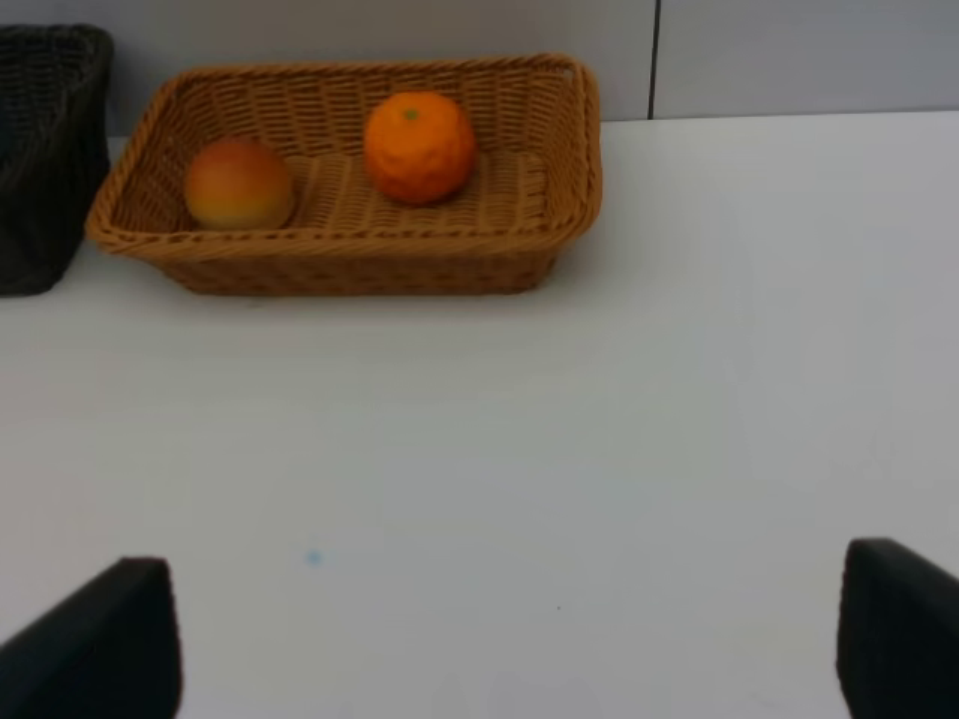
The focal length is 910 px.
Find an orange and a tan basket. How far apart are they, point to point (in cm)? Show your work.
Orange: pixel (417, 143), depth ≈ 56.0 cm
Tan basket: pixel (495, 238), depth ≈ 48.9 cm
Offset in the image plane ≈ 8.3 cm
Depth offset = 56.0 − 48.9 = 7.1 cm
Straight-line distance = √(offset in the image plane² + depth offset²) = √(8.3² + 7.1²) = 10.9 cm
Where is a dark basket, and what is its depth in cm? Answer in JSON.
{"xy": [54, 68], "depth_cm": 60.2}
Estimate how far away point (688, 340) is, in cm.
51.5
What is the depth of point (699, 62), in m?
0.623
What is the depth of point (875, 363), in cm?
49.4
